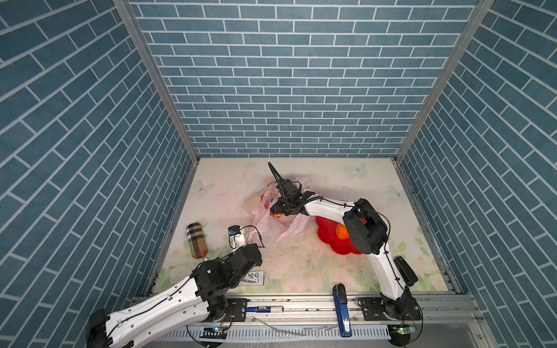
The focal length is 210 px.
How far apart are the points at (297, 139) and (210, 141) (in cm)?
48.1
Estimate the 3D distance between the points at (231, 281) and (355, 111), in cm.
89.9
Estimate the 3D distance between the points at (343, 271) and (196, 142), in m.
0.981
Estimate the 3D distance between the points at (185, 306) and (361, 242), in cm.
46.0
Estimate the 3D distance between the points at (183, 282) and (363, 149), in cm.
106.7
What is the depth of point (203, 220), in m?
0.980
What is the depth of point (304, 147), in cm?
121.7
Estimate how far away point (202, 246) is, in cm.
89.1
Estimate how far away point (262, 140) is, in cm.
118.0
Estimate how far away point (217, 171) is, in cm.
118.0
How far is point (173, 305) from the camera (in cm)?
48.5
